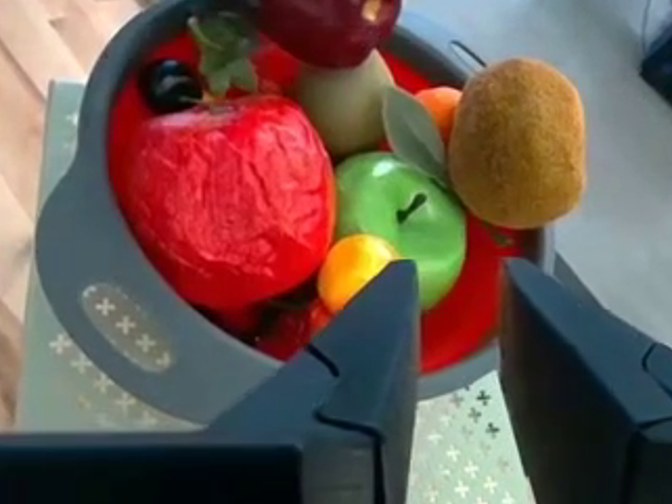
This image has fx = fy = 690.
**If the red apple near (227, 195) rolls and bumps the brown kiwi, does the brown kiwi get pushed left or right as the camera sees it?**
Right

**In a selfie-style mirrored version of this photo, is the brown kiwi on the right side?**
No

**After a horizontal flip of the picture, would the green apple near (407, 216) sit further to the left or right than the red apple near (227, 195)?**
Left

